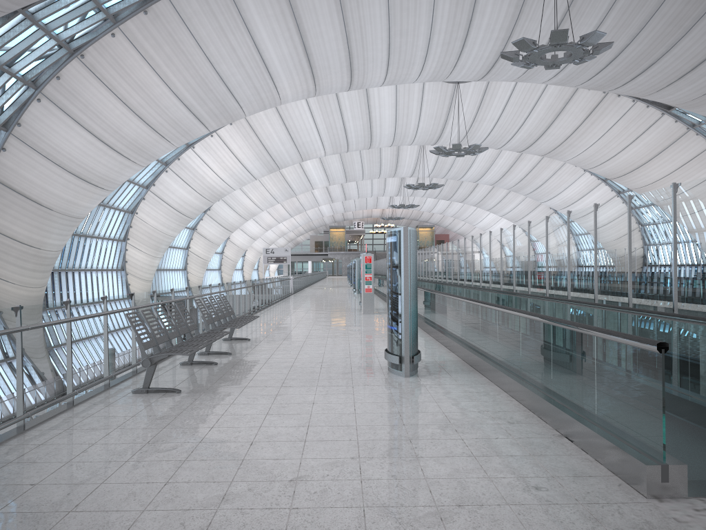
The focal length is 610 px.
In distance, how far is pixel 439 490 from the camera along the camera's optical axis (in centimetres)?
375

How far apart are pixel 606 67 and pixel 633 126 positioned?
15609 millimetres

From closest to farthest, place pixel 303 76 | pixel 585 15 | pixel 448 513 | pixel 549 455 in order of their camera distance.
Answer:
pixel 448 513, pixel 549 455, pixel 585 15, pixel 303 76

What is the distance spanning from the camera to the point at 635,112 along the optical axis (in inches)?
1724

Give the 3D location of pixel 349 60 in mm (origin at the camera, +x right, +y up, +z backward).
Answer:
(-151, 9919, -29666)

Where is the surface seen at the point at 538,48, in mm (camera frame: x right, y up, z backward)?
(6701, 7795, -22050)

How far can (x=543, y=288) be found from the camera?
33.9 ft

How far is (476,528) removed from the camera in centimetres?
319

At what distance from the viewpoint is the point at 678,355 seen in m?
5.70

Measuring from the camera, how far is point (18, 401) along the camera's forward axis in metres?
5.29

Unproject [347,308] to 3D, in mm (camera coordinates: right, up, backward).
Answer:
(-178, -1507, -21039)

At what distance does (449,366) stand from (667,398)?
325cm

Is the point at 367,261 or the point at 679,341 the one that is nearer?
the point at 679,341

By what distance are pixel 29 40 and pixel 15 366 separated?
21.5 meters

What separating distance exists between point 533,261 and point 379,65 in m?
22.4

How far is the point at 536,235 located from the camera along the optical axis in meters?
10.7

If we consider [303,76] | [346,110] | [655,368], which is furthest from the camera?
[346,110]

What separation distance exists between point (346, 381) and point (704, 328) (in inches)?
152

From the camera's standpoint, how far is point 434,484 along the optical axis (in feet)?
12.6

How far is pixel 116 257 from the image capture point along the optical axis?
45707 mm

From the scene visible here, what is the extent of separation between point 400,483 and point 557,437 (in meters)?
1.67

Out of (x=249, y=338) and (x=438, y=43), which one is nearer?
(x=249, y=338)

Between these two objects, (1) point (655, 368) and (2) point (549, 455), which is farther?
(2) point (549, 455)
